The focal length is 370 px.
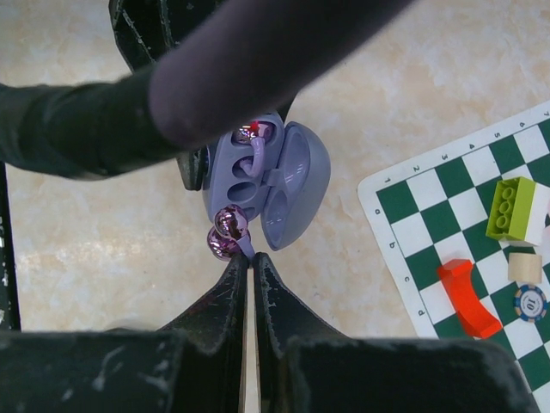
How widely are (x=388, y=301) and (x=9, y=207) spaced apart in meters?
0.37

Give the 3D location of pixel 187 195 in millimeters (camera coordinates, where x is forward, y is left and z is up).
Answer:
(350, 83, 10)

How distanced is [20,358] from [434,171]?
42.3cm

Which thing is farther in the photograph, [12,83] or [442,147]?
[442,147]

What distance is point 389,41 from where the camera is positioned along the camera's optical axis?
414 millimetres

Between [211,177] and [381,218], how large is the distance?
0.886ft

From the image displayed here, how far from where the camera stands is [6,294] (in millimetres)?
308

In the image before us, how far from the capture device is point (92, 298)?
0.32m

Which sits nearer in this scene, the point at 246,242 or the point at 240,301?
the point at 240,301

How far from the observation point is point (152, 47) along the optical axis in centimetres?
15.0

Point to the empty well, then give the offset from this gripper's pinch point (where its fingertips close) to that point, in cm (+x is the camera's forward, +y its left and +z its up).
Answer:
(245, 189), offset (1.3, 0.4, 2.9)

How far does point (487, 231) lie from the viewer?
40.8cm

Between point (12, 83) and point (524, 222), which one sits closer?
point (12, 83)

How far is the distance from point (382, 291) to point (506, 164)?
206mm

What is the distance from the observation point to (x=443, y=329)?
38.6cm

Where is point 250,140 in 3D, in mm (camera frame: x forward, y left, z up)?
(140, 9, 25)

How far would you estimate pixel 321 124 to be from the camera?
38.6 cm

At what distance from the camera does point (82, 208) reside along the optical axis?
1.080ft
